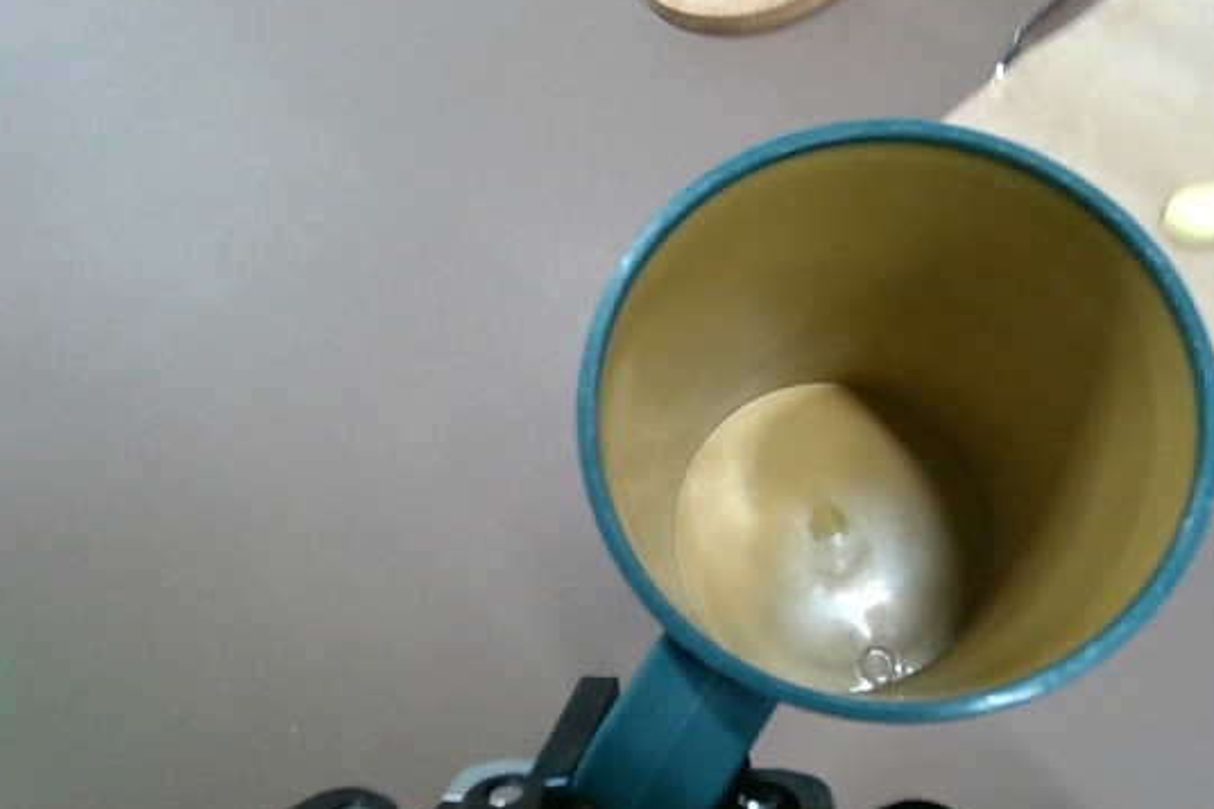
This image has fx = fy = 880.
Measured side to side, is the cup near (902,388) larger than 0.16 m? No
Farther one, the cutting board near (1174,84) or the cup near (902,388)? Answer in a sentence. The farther one is the cutting board.
